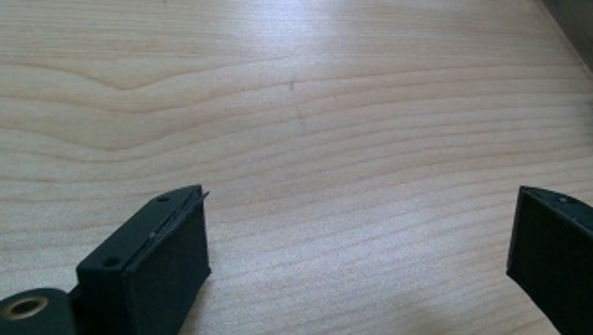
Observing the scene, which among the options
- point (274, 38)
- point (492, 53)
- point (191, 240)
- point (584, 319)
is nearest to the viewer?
point (584, 319)

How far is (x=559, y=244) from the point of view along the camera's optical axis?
68mm

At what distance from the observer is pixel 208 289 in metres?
0.10

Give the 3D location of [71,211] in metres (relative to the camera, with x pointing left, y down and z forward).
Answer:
(0.060, 0.012, 0.108)

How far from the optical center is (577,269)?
64 mm

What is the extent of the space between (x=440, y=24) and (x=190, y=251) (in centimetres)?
16.6

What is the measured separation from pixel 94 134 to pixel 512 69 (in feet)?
0.58

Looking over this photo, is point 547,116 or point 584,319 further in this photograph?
point 547,116

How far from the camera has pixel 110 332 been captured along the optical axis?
2.44 inches

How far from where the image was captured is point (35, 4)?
0.489 ft

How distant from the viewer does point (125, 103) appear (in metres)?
0.13

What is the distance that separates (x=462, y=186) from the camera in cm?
13.5

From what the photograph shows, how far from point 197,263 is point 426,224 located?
0.243 ft

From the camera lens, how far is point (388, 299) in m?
0.11

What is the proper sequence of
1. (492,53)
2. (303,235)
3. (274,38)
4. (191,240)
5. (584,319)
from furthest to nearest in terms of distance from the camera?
(492,53)
(274,38)
(303,235)
(191,240)
(584,319)

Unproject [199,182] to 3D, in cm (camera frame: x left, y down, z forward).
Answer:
(2.9, 0.5, 11.9)

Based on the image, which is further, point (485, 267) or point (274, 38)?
point (274, 38)

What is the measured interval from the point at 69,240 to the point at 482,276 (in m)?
0.12

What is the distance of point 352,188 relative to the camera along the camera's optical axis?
12.7 centimetres

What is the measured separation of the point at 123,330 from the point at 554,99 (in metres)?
0.19

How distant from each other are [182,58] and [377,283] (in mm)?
104

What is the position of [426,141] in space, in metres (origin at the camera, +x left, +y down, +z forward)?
(-0.049, -0.010, 0.144)

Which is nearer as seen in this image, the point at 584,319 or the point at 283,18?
the point at 584,319
